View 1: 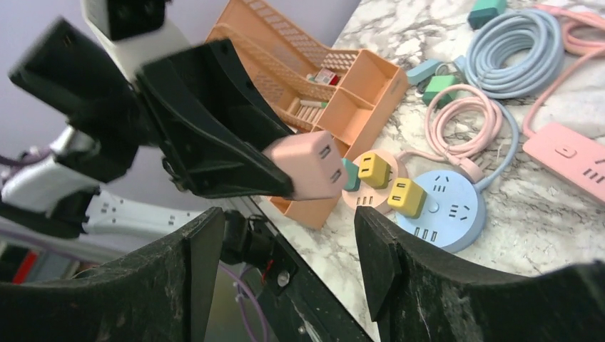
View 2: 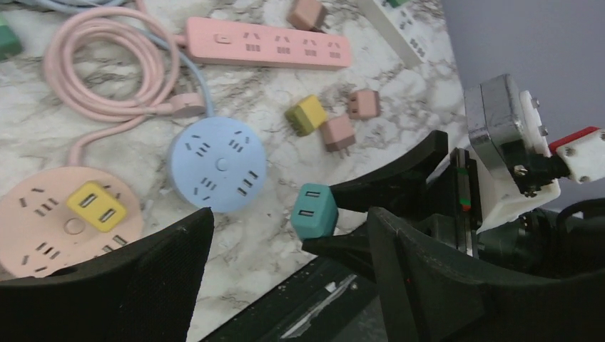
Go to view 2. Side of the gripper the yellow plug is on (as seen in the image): left
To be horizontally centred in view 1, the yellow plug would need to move left.
